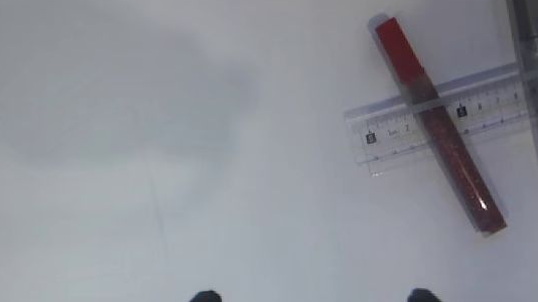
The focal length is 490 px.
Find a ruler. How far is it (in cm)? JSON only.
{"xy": [487, 107], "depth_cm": 27.0}
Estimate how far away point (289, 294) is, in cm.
27.6
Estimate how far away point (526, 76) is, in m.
0.266
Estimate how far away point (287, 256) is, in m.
0.273
